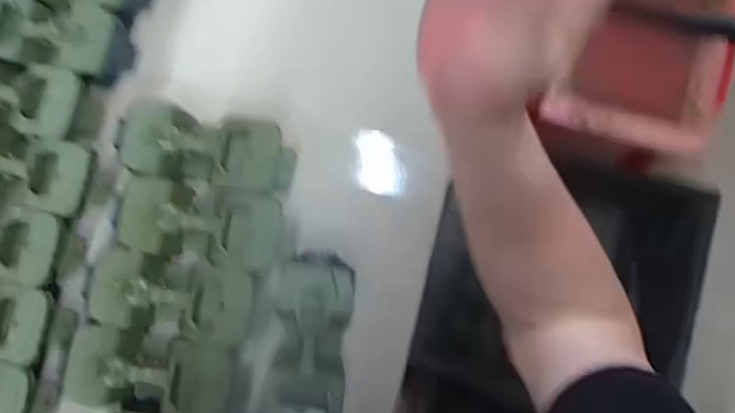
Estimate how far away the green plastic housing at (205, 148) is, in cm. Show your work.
Edge pixels: (117, 133), (295, 162)
True span ≈ 20.3 cm
Apparent span = √((295 − 117)² + (162 − 133)²) = 180 px
Focal length ≈ 570 px
Distance = focal length × true span / apparent span = 570 × 20.3 / 180 = 64.3 cm
